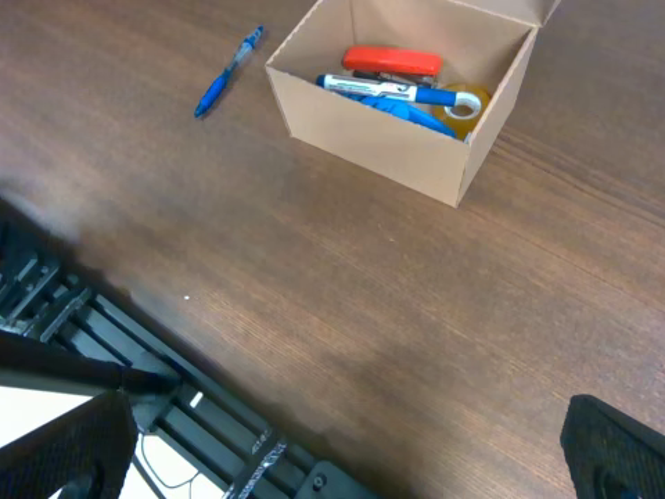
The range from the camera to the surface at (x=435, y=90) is 436 mm.
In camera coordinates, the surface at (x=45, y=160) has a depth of 524 mm.
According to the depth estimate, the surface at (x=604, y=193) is 405 mm from the camera.
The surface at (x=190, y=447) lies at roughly 358 mm from the camera.
